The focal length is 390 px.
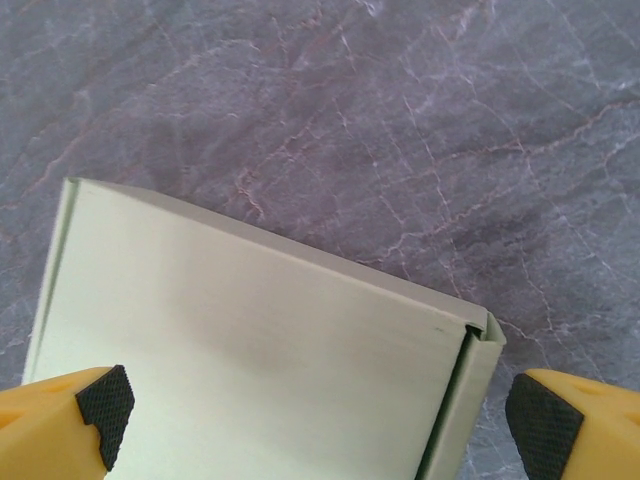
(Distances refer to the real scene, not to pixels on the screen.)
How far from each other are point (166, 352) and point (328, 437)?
5.8cm

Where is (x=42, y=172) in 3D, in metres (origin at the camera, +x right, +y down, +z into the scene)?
(-0.152, -0.038, 0.218)

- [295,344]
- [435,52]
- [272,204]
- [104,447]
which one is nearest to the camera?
[104,447]

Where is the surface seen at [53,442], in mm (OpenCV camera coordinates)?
(-46, 35, 68)

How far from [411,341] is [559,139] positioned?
7.7cm

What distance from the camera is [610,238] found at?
11.2 centimetres

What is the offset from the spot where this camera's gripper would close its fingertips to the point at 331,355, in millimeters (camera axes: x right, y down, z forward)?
(3, -3, 15)

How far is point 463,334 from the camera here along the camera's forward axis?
97 mm

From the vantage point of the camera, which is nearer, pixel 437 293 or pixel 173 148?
pixel 437 293

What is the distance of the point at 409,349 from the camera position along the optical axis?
0.102m

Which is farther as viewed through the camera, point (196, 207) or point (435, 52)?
point (196, 207)

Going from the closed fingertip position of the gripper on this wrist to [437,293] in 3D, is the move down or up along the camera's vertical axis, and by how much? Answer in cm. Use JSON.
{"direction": "up", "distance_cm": 1.8}

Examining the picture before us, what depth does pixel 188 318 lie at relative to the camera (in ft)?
0.409

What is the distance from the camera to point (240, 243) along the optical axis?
12.0cm

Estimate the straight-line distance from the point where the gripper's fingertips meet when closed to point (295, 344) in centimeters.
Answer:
2.1

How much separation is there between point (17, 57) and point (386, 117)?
8.98 inches

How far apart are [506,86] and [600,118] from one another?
0.092 feet

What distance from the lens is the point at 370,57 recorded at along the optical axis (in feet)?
0.467

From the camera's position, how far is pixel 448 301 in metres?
0.117

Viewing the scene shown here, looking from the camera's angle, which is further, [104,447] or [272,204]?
[272,204]

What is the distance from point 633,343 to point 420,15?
0.122 metres

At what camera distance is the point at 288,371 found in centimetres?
11.3

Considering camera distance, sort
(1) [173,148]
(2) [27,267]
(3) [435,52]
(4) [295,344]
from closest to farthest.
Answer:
(4) [295,344], (3) [435,52], (1) [173,148], (2) [27,267]

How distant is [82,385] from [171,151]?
12.5cm

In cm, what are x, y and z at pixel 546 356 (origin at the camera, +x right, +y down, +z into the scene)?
(7.0, 3.5, 11.8)

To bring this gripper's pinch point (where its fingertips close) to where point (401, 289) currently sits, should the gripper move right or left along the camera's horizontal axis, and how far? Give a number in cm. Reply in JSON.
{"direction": "right", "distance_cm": 2.4}

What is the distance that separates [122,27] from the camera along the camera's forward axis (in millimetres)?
194
